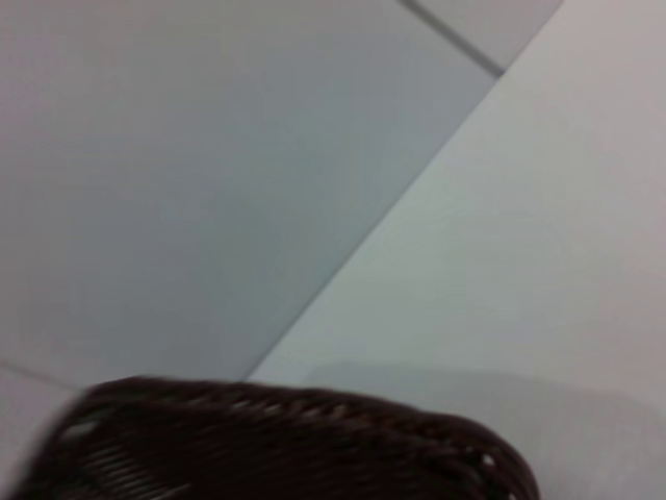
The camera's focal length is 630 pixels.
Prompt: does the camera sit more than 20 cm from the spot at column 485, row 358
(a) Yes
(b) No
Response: (a)

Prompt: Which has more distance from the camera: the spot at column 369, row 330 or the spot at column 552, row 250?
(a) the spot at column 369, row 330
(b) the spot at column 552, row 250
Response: (a)

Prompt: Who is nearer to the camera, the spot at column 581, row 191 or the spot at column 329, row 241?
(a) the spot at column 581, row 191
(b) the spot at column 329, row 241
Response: (a)

